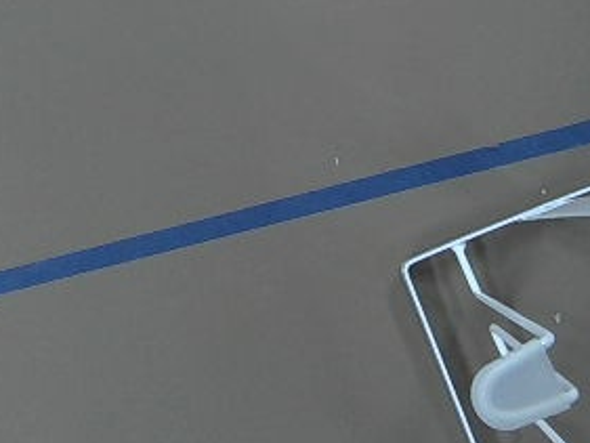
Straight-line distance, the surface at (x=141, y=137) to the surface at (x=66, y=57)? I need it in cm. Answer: 5.1
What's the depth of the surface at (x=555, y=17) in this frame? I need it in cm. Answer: 43.6
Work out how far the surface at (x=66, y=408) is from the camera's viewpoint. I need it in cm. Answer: 44.3
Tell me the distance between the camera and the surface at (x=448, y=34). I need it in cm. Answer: 43.8
